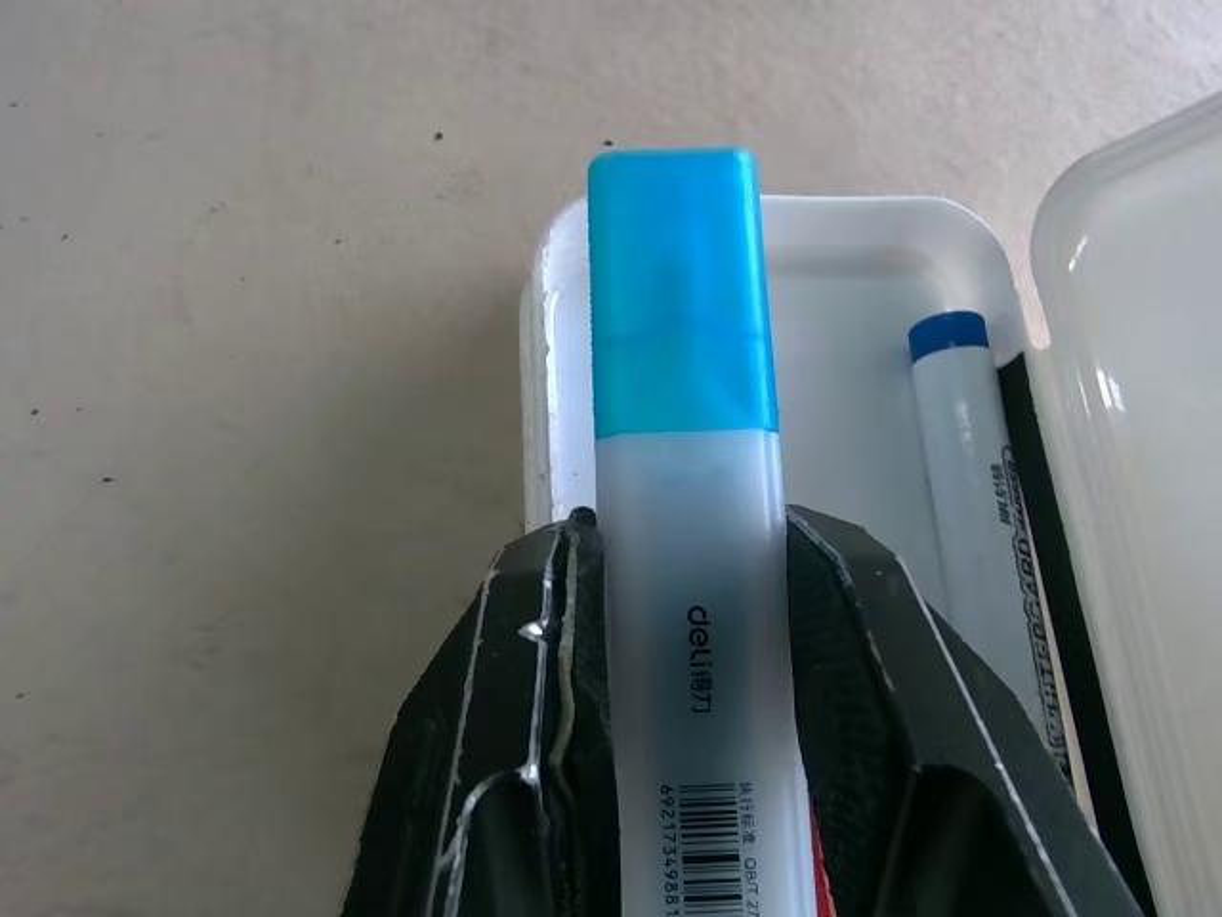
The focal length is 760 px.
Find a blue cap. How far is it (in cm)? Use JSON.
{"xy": [676, 239], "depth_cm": 9.3}
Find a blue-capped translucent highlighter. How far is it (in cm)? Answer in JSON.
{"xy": [715, 807], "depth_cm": 8.3}
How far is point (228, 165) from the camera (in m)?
0.15
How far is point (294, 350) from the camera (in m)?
0.14
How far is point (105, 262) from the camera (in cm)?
14.3
